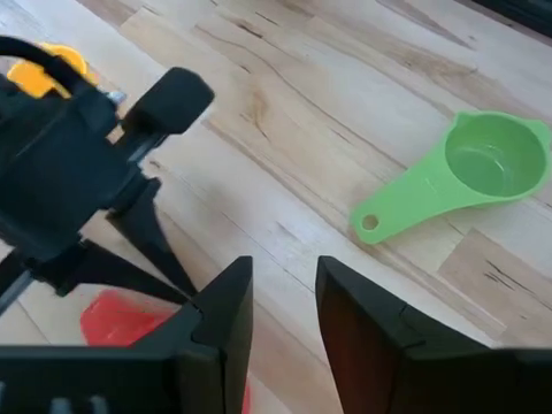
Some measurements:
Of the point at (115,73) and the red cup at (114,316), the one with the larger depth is the point at (115,73).
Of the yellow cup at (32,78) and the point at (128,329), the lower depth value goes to the point at (128,329).
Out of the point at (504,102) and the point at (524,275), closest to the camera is the point at (524,275).
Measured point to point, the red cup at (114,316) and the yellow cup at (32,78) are 22.1 centimeters apart.
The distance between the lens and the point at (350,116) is 31.1 centimeters.
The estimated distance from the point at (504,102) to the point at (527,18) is 9.0 centimeters.
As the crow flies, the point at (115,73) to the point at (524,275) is 37.5 centimeters.
